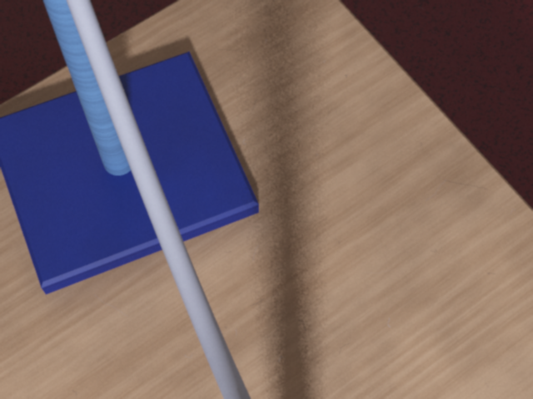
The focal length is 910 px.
1. Which is further into the scene, the spot at pixel column 420, row 396 or the spot at pixel column 61, row 56?
The spot at pixel column 61, row 56 is the farther one.
2. Tell me the distance between the camera and the spot at pixel column 8, row 265. I need it in cm.
It's 47.3cm away.
3. Quick one: depth of the spot at pixel column 29, row 169 (cm)?
Roughly 47.9cm from the viewpoint.
